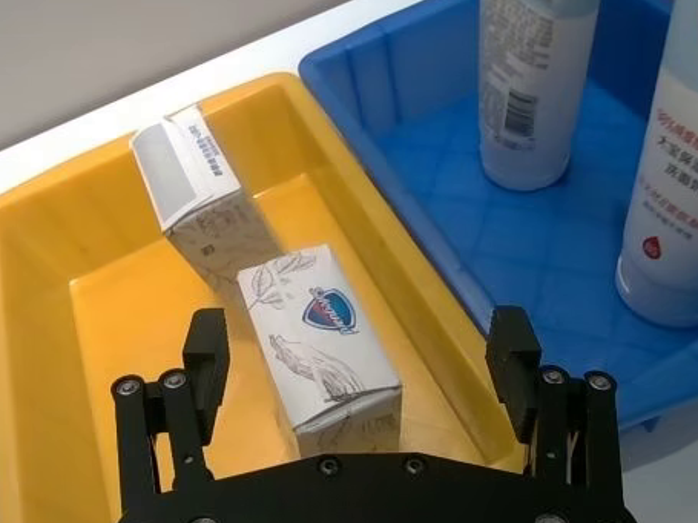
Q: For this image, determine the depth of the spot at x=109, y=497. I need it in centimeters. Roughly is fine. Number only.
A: 27
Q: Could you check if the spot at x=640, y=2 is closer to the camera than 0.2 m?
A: no
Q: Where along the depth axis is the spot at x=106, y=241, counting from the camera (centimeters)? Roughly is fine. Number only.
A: 34
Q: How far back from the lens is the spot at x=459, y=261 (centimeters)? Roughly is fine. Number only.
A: 24
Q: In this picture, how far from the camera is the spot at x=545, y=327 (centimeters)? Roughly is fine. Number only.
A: 29
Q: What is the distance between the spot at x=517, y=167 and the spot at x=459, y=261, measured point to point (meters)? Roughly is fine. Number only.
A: 0.11
